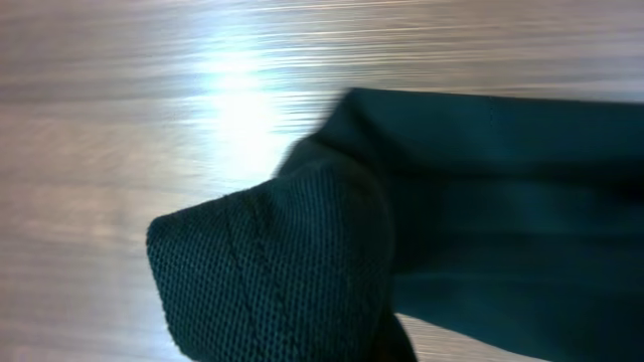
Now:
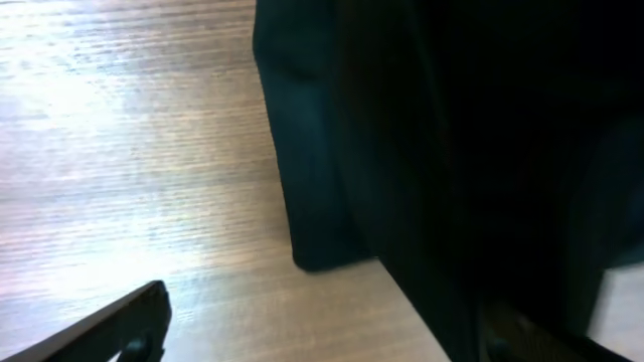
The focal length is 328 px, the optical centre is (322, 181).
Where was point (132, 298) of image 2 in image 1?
on the gripper
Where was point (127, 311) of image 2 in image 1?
on the gripper
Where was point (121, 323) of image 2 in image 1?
on the gripper
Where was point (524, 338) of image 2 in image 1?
on the gripper
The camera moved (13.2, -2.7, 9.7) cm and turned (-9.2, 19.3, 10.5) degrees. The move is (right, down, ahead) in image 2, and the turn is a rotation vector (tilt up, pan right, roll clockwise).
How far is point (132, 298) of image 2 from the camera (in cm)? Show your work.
Match in image 1: it moves with the camera, so can't triangulate
Depth by eye: about 7.9 cm
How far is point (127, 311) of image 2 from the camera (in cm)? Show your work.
Match in image 1: it moves with the camera, so can't triangulate
Depth by eye: about 7.5 cm
